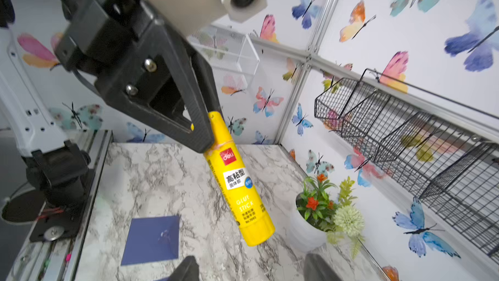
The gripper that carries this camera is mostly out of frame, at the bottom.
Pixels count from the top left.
Q1. Along the gripper's pointing direction, how far is the fingertip plane from the yellow glue stick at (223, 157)? Give it in cm. A rough figure will do.
A1. 4 cm.

Q2. The yellow glue stick sits on which side of the fingers, left or right?
A2. Left.

